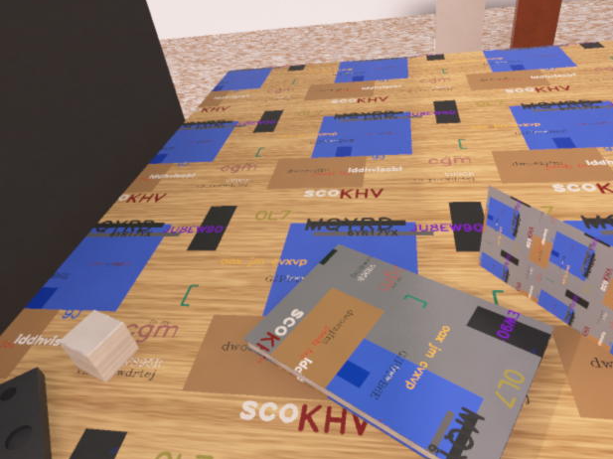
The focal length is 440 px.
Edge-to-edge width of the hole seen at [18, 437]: 0.7 in
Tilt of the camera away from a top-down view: 53 deg
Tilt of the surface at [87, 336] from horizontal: 0 deg
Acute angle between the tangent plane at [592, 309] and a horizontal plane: 90 deg
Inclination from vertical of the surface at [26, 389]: 90 deg
